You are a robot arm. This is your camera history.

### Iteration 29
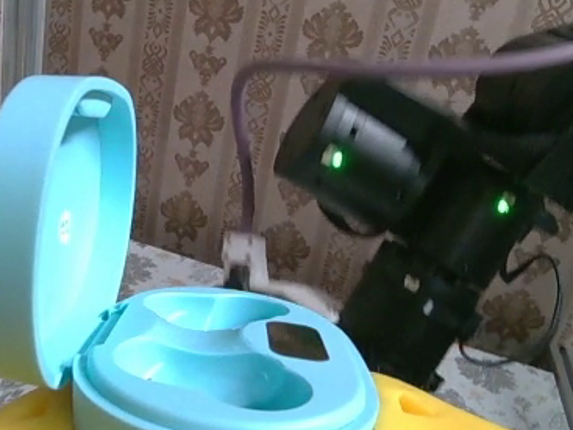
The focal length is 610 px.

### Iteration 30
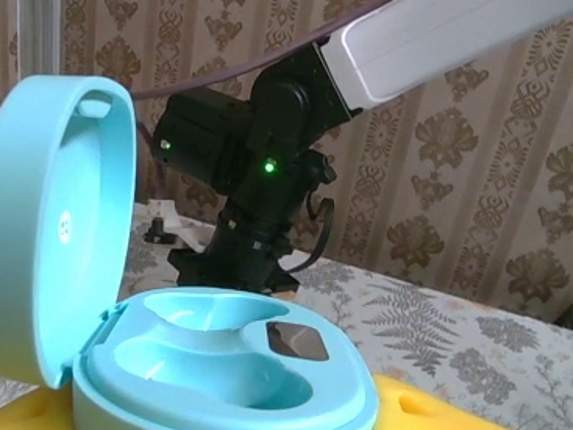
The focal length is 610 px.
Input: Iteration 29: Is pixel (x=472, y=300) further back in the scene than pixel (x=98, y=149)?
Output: Yep.

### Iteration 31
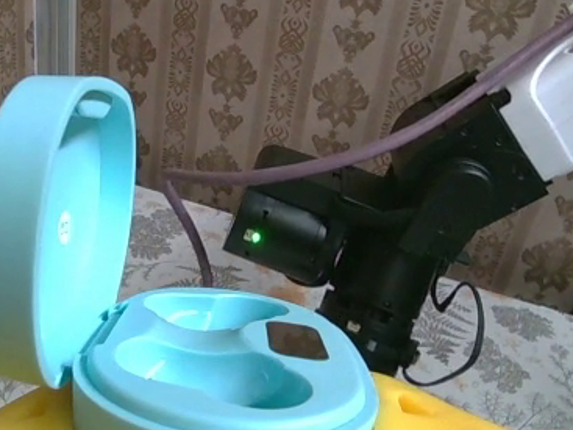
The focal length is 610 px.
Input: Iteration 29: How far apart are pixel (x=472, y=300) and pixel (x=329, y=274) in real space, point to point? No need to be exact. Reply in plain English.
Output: The actual distance between pixel (x=472, y=300) and pixel (x=329, y=274) is close to 0.48 metres.

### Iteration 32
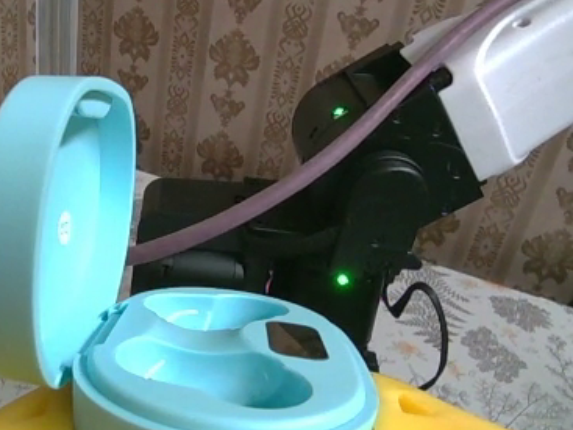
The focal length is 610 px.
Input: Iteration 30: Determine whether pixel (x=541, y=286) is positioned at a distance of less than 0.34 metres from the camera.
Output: Nope.
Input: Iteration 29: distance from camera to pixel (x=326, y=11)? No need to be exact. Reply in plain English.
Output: Pixel (x=326, y=11) has a depth from the camera of 0.68 metres.

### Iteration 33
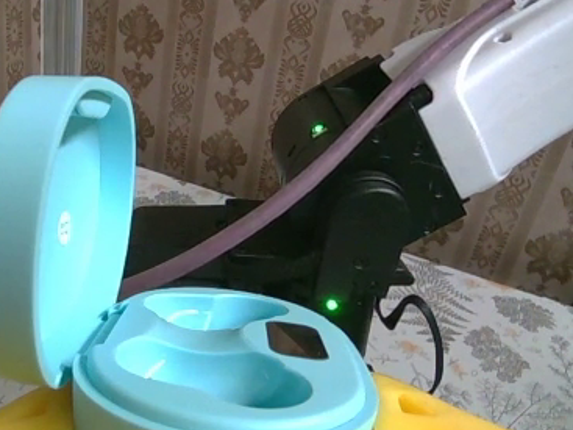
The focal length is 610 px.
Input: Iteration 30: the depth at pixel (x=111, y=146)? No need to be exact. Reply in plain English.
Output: Pixel (x=111, y=146) appears at a camera distance of 0.10 metres.
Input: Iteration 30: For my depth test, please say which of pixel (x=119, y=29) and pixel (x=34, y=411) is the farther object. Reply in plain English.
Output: Seen from the camera, of pixel (x=119, y=29) and pixel (x=34, y=411) the further one is pixel (x=119, y=29).
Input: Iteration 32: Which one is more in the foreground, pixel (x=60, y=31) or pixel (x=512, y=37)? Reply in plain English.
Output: In the depth comparison of pixel (x=60, y=31) and pixel (x=512, y=37), the closer one is pixel (x=512, y=37).
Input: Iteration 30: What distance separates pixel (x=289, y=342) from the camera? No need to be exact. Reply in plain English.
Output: The scene depth at pixel (x=289, y=342) is 0.09 metres.
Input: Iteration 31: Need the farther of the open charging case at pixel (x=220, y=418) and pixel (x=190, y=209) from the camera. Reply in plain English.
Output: Of the open charging case at pixel (x=220, y=418) and pixel (x=190, y=209), the more remote from the camera is pixel (x=190, y=209).
